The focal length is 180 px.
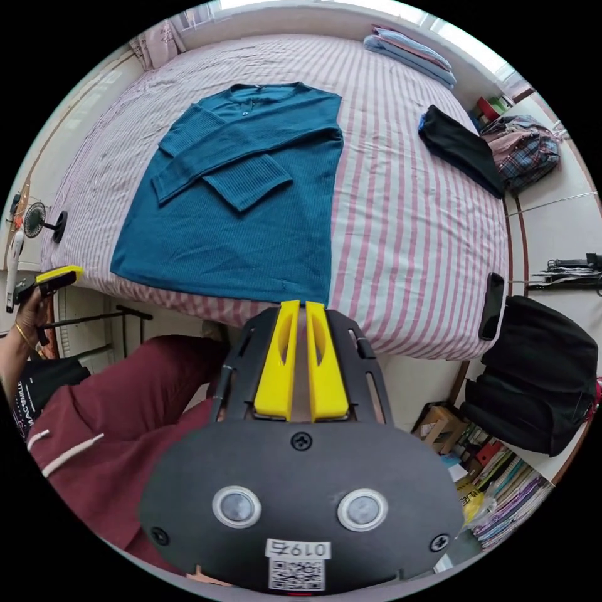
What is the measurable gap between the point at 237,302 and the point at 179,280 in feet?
0.543

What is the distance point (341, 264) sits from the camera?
1.267 feet

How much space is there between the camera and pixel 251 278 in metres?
0.372

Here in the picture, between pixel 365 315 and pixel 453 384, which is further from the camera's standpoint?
pixel 453 384

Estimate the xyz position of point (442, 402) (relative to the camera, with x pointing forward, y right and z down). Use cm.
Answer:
(123.1, 134.2, 94.3)

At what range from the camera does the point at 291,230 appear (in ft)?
1.250

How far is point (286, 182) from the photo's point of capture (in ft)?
1.216

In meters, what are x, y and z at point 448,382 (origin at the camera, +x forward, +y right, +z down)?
(1.247, 1.374, 0.731)

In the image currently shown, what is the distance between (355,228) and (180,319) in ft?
4.072

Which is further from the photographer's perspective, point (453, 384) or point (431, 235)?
point (453, 384)

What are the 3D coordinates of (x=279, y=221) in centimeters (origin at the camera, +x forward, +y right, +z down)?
(38.2, -5.7, -19.5)

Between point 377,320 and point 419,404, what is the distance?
1506 millimetres

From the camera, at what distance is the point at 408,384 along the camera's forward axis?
1235 millimetres

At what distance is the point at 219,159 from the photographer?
353 mm

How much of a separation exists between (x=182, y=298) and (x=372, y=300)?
47.2 cm

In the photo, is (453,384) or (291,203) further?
(453,384)

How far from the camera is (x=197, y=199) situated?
1.216 feet

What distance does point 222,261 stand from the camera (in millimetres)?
371

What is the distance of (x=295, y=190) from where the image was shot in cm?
37.4

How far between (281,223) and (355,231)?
0.174 meters

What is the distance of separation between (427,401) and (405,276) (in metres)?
1.577
